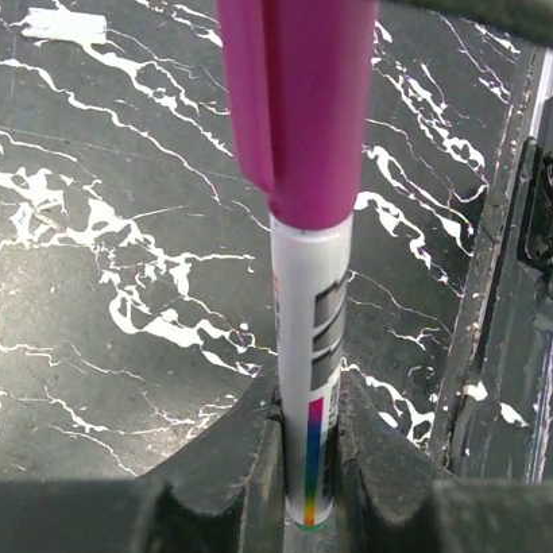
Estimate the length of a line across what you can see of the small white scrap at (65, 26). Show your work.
Real span ≈ 4.2 cm
Opposite edges: (25, 21), (105, 31)
Span in the image = √((105 - 25)² + (31 - 21)²) = 81 px
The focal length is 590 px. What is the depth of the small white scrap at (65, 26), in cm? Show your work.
Distance = focal length × real span / span in the image = 590 × 4.2 / 81 = 30.6 cm
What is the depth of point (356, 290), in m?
0.384
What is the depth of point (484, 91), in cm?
52.0
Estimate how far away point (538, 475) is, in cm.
42.3
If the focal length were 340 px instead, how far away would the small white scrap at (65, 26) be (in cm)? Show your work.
Distance = focal length × real span / span in the image = 340 × 4.2 / 81 = 17.6 cm
